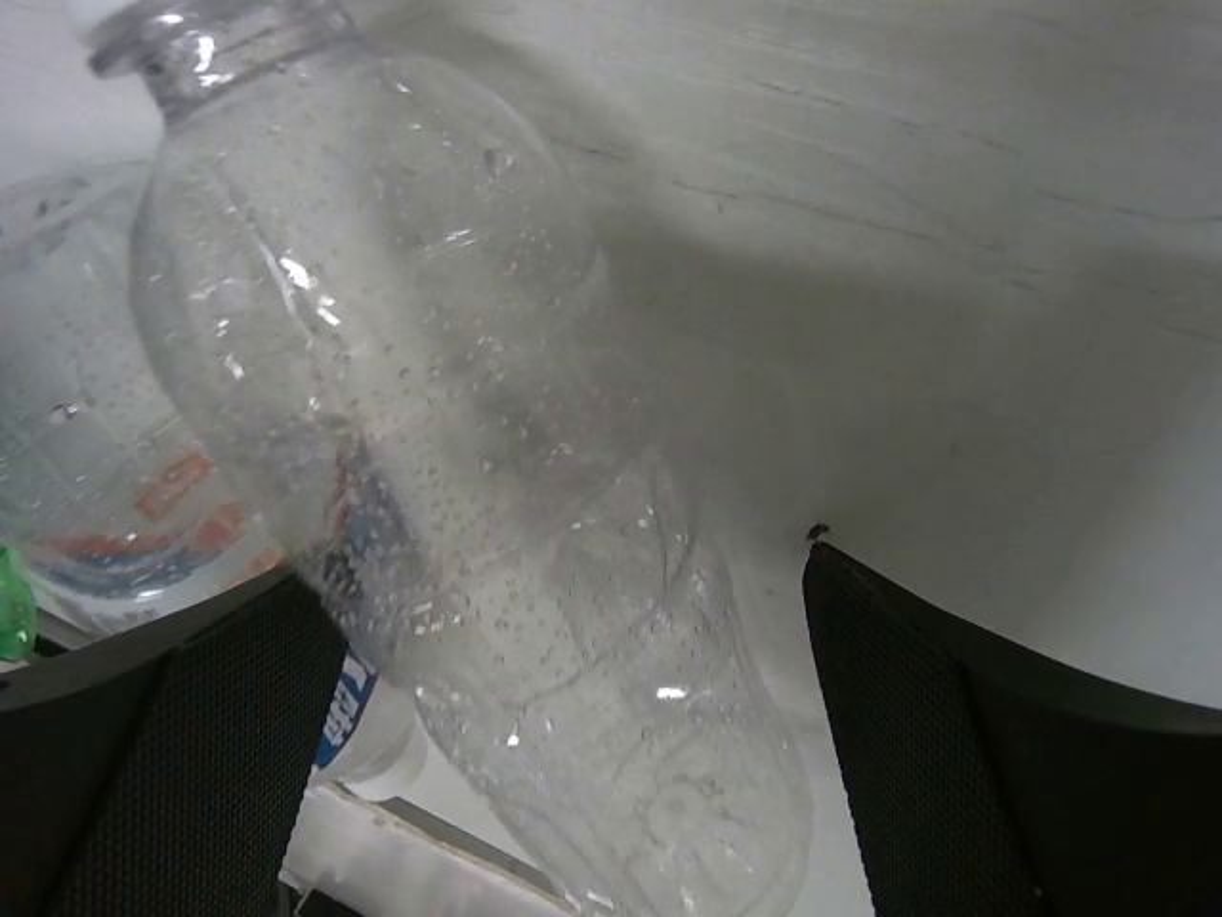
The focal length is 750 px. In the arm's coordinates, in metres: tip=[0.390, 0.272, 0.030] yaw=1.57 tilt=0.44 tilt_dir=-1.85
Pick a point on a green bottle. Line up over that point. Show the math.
Green bottle: at (20, 610)
Where the gripper would land: (615, 497)
Offset right in the picture ≈ -0.323 m
Offset up in the picture ≈ -0.202 m
Picture right, in the arm's axes = (cos(yaw), sin(yaw)) = (cos(1.57), sin(1.57)) = (0.001, 1.000)
Picture up, in the arm's axes = (-sin(yaw), cos(yaw)) = (-1.000, 0.001)
Move = offset right × picture right + offset up × picture up = -0.323 × (0.001, 1.000) + (-0.202) × (-1.000, 0.001) = (0.202, -0.323) m
Target = tip + move = (0.390, 0.272) + (0.202, -0.323) = (0.592, -0.051) m
Length of the move = √(0.202² + (-0.323)²) = 0.381 m
Lined up before moving (within 0.02 m)? 0.381 ≥ 0.02, so no
